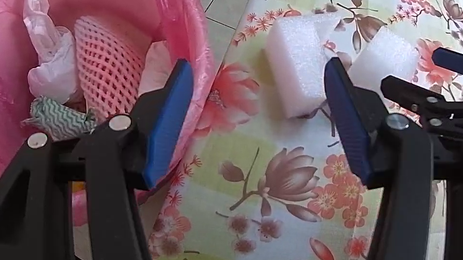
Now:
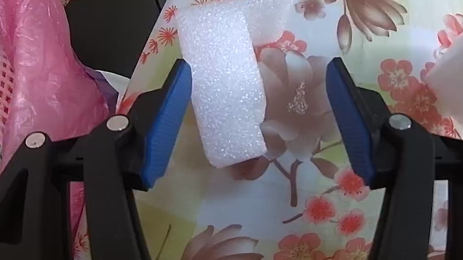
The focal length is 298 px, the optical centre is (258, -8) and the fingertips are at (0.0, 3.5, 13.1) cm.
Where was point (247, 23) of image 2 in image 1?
[316, 30]
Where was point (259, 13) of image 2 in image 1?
[320, 26]
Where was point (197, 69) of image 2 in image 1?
[283, 54]
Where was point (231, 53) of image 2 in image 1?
[308, 46]
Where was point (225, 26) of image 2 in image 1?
[305, 30]
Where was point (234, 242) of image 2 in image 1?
[300, 159]
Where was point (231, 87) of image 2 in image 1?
[307, 66]
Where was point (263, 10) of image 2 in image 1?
[322, 25]
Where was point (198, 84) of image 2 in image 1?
[283, 63]
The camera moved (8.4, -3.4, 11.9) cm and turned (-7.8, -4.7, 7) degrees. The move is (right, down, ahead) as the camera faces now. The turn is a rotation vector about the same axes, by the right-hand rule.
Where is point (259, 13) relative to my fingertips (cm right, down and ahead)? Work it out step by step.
In image 1: (320, 26)
Lens distortion: small
Without the rotation = (320, 26) rotated by (7.8, 4.7, -7) degrees = (347, -24)
Disparity in x = 347 - 259 = 88 px
Pixels from centre = 347 - 258 = 89 px
Depth = (focal length * move right - pixels from centre * move ahead) / disparity = (298 * 8.4 - 89 * 11.9) / 88 = (2503.2 - 1059.1) / 88 = 1444.1 / 88 = 16.4 cm
Right of the camera = (x - centre x) * depth / focal length = (259 - 258) * 16.4 / 298 = 0.1 cm
Down from the camera = (y - centre y) * depth / focal length = (13 - (-8)) * 16.4 / 298 = 1.2 cm
Offset = (right, down, depth) - fingertips = (0.1, 1.2, 16.4) - (0.0, 3.5, 13.1) = (0.1, -2.3, 3.3) cm
Between the fingers? no
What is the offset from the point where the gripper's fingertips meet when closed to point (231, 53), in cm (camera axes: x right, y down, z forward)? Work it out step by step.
In image 1: (308, 46)
Lens distortion: small
Without the rotation = (308, 46) rotated by (7.8, 4.7, -7) degrees = (336, -2)
Disparity in x = 336 - 231 = 105 px
Pixels from centre = 336 - 258 = 78 px
Depth = (focal length * move right - pixels from centre * move ahead) / disparity = (298 * 8.4 - 78 * 11.9) / 105 = (2503.2 - 928.2) / 105 = 1575 / 105 = 15.0 cm
Right of the camera = (x - centre x) * depth / focal length = (231 - 258) * 15.0 / 298 = -1.4 cm
Down from the camera = (y - centre y) * depth / focal length = (53 - (-8)) * 15.0 / 298 = 3.1 cm
Offset = (right, down, depth) - fingertips = (-1.4, 3.1, 15.0) - (0.0, 3.5, 13.1) = (-1.4, -0.4, 1.9) cm
Between the fingers? no
